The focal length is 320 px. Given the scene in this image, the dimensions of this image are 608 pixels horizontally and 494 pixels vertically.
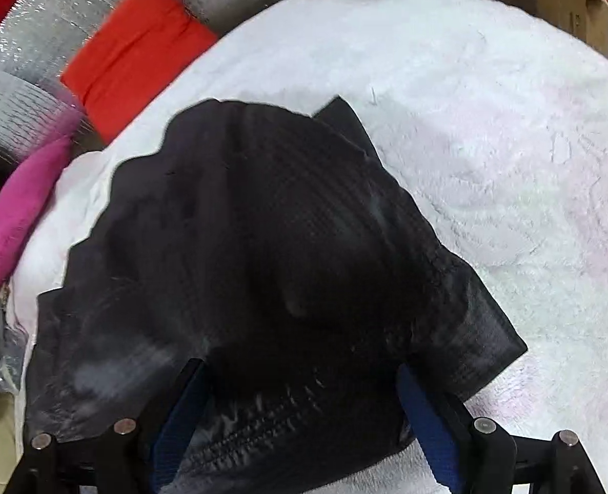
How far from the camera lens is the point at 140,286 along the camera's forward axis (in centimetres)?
16.8

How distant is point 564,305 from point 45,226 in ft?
2.744

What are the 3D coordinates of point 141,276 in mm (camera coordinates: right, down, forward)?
(-97, 16, 171)

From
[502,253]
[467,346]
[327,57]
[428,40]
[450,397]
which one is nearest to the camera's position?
[450,397]

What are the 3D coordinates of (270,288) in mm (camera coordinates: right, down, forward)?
(-13, 17, 124)

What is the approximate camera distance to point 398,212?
0.122 meters

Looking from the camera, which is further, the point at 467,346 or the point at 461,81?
the point at 461,81

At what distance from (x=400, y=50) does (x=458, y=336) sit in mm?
252

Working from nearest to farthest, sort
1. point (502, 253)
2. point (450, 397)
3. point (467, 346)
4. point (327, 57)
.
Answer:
point (450, 397), point (467, 346), point (502, 253), point (327, 57)

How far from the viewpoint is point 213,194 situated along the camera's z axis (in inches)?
6.33

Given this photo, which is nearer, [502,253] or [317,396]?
[317,396]

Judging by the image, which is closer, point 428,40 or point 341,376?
point 341,376

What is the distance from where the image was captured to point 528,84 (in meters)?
0.162

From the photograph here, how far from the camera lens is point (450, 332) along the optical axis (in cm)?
10.3

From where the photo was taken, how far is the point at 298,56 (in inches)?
12.42

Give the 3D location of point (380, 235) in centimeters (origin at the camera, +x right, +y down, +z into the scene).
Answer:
(2.9, -0.4, 11.8)

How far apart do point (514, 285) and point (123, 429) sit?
6.56 inches

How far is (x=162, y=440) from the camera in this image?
0.067 metres

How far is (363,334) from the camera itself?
0.108 meters

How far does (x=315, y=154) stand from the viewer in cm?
14.4

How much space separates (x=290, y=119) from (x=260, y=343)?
0.385 ft

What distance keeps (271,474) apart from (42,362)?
0.265 metres
